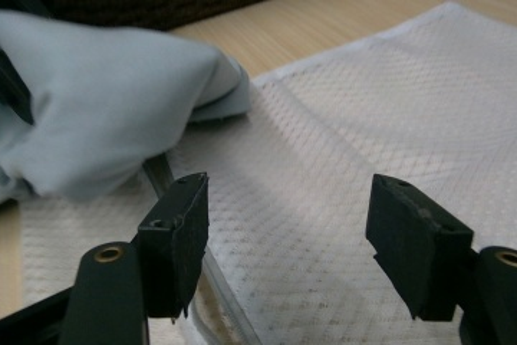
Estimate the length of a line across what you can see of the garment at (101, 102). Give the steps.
Real size: about 8.1 cm
Edge pixels: (101, 29), (101, 194)
Apparent size = 194 - 29 = 165 px
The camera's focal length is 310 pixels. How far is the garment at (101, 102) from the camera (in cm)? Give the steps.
Depth = focal length * real size / apparent size = 310 * 8.1 / 165 = 15.2 cm
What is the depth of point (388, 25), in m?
0.282
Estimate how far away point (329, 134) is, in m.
0.197
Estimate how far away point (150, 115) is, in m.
0.144
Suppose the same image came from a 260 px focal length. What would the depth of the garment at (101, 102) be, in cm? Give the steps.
Depth = focal length * real size / apparent size = 260 * 8.1 / 165 = 12.8 cm
